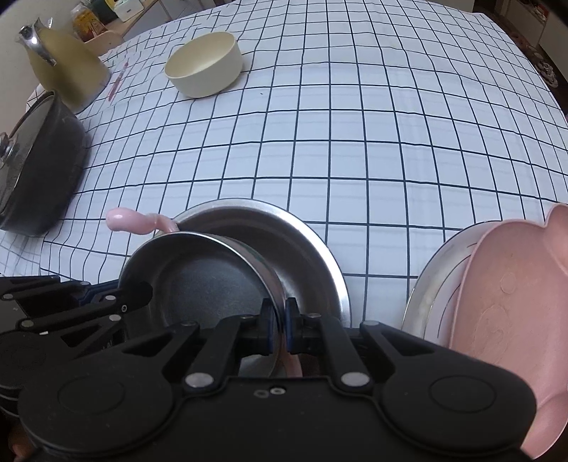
<question>Camera-to-point (347, 300) range? Measure in mm. Roughly is fine.</question>
<answer>156 millimetres.</answer>
<question>Based on this photo, what's the distance between point (433, 312) and point (74, 222)? Measure in mm. Roughly is fine.</question>
<answer>469 millimetres.</answer>
<question>Where along the depth axis is point (446, 295), counting from the camera? Measure in mm. Roughly is fine.</question>
<answer>177 millimetres.</answer>
<question>Which is nearer in depth, point (433, 312) or point (74, 222)?</question>
<answer>Point (433, 312).</answer>
<question>Find the distance between point (472, 163) and the camera. Measure in mm. Roughly is fine.</question>
<answer>219 millimetres.</answer>
<question>For the log: distance between point (353, 235) and point (446, 295)? Measure in mm. Roughly is fine.</question>
<answer>97 millimetres.</answer>
<question>How far away from the viewer does point (485, 101) sit? Measure in mm. Roughly is fine.</question>
<answer>233 millimetres.</answer>
